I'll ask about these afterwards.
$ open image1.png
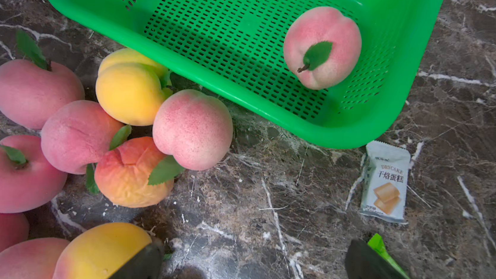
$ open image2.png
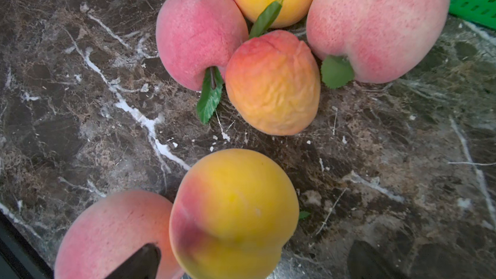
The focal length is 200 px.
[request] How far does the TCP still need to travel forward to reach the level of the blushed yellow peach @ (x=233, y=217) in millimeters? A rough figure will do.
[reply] 10 millimeters
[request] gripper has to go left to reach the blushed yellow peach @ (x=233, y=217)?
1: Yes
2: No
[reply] 1
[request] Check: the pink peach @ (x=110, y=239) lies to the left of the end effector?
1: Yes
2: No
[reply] 1
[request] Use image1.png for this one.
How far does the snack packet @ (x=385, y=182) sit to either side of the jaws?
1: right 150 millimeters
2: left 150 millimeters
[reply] 1
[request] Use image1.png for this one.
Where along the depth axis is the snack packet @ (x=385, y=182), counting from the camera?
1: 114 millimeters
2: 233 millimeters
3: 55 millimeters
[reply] 2
